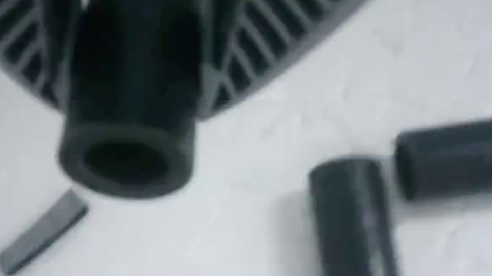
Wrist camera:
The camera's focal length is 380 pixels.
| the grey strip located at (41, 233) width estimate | 1.4 cm |
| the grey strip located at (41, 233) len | 6.0 cm |
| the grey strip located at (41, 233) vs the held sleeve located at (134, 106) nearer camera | The held sleeve |
